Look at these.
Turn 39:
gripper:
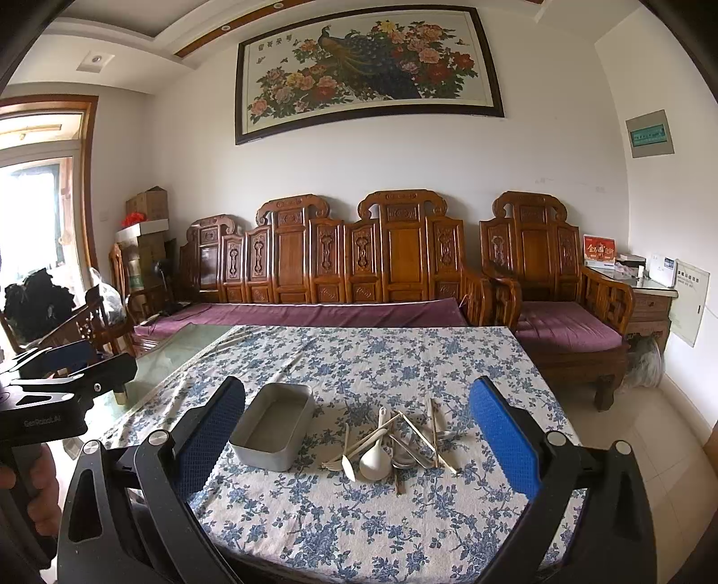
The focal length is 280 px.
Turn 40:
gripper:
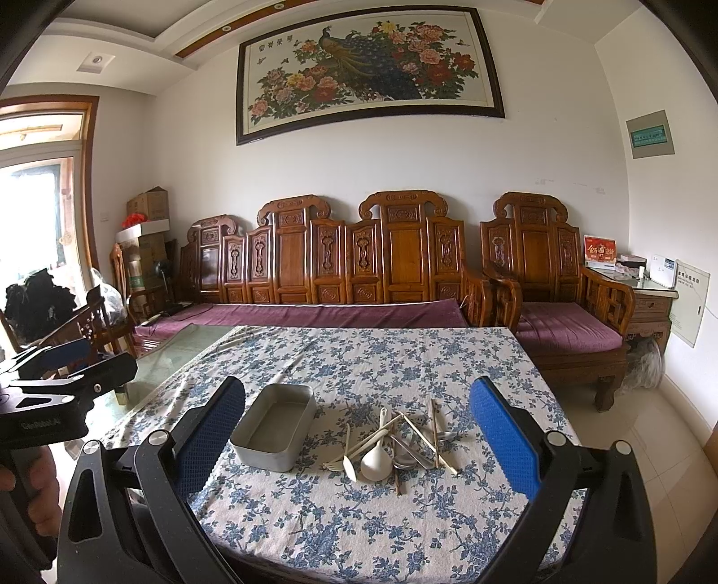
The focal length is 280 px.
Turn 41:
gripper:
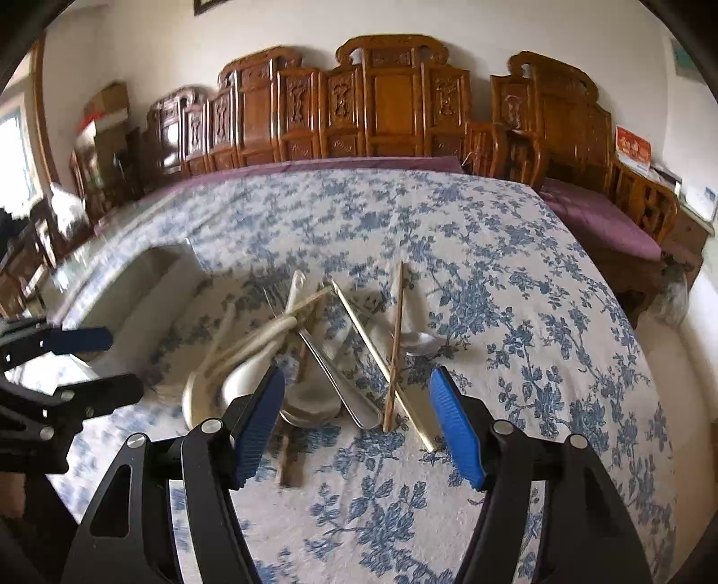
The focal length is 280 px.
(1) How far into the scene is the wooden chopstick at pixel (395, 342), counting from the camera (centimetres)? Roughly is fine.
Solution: About 23 cm
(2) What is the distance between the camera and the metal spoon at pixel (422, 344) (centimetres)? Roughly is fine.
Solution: About 23 cm
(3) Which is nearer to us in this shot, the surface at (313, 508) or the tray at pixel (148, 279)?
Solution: The surface at (313, 508)
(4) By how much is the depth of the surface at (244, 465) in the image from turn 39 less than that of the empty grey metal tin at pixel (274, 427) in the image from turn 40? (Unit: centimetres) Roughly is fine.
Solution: 11 cm
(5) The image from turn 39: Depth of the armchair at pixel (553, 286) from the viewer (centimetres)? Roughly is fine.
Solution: About 135 cm
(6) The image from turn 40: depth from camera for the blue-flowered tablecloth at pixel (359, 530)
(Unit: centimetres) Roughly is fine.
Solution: About 30 cm
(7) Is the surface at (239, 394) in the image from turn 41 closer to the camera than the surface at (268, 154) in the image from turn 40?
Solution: Yep
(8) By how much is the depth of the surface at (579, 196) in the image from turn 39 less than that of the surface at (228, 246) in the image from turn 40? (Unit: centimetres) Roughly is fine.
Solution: 56 cm
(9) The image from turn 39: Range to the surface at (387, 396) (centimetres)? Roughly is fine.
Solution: About 61 cm
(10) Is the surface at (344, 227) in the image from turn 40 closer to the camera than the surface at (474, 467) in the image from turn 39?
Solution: Nope
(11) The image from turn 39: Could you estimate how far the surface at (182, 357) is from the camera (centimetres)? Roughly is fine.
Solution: About 83 cm
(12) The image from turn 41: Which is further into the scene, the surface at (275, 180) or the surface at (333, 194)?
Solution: The surface at (275, 180)
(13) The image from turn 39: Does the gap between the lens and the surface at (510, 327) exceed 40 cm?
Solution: Yep
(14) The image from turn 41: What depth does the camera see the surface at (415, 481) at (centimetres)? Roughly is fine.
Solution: About 15 cm
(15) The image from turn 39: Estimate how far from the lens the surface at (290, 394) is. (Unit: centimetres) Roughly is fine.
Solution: About 60 cm
